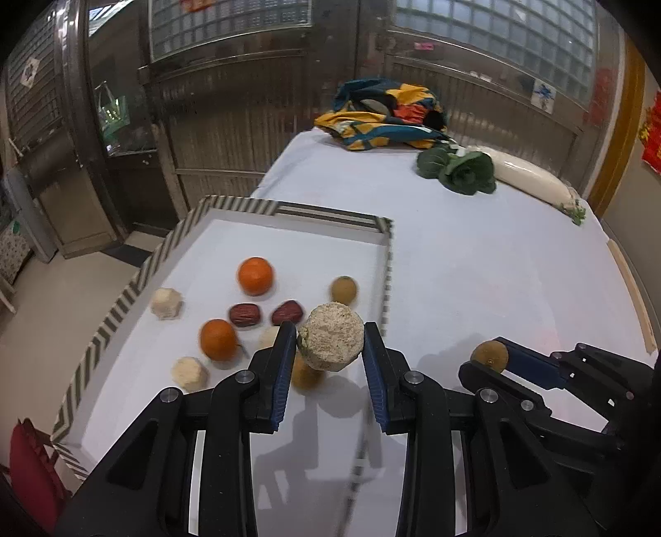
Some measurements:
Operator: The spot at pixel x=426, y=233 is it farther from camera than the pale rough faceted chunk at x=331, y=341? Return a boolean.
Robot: true
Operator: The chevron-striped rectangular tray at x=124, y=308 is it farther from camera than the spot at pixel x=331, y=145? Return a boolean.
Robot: false
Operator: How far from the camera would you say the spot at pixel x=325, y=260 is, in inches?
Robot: 10.3 in
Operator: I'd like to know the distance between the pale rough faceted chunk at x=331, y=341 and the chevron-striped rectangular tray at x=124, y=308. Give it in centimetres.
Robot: 20.1 cm
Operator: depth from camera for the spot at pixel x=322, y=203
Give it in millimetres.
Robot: 337 mm
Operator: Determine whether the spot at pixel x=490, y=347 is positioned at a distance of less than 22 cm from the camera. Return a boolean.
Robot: true
